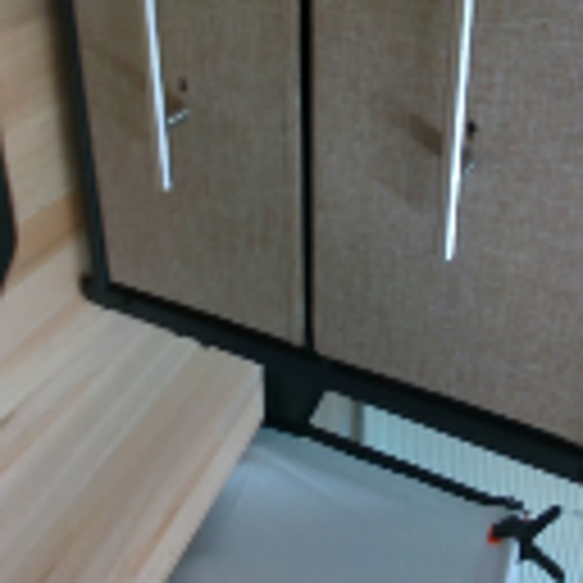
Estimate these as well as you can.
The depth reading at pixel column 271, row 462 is 92.2cm.
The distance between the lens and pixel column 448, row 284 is 36.4cm.
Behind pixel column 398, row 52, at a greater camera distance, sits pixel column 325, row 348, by 9.3cm.
